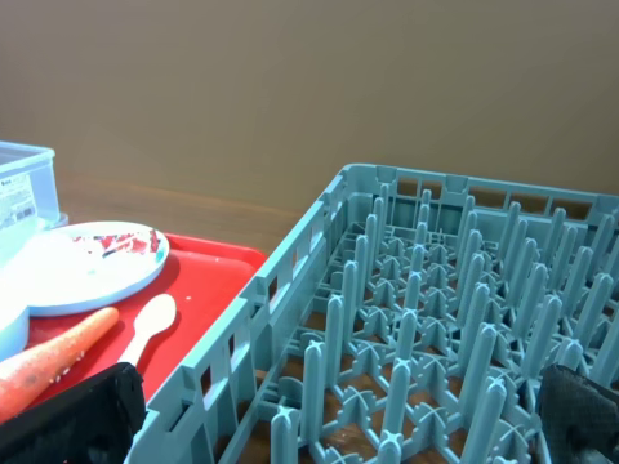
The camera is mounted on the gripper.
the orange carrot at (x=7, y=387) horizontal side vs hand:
Left
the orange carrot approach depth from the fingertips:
0.137 metres
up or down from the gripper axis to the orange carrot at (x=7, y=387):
Down
